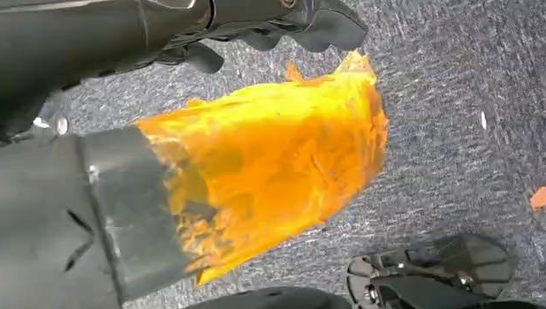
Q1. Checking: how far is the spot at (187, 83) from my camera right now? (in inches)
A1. 31.3

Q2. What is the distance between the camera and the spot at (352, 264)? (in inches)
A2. 23.0

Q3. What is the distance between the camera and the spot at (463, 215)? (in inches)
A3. 20.5

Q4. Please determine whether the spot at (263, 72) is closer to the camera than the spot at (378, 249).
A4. No.

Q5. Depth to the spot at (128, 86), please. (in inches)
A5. 35.1

